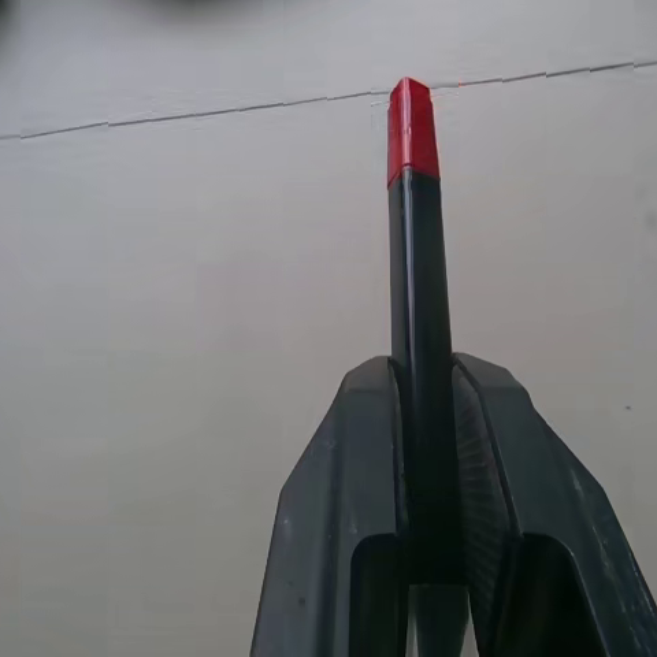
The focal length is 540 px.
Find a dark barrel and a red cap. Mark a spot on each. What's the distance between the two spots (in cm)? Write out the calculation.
Dark barrel: at (420, 301), depth ≈ 9.5 cm
Red cap: at (412, 130), depth ≈ 11.4 cm
Offset in the image plane ≈ 3.7 cm
Depth offset = 11.4 - 9.5 = 1.9 cm
Distance = sqrt(offset in the image plane^2 + depth offset^2) = sqrt(3.7^2 + 1.9^2) = 4.2 cm
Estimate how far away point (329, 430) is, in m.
0.071
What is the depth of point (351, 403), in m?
0.075
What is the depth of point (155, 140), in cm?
22.8
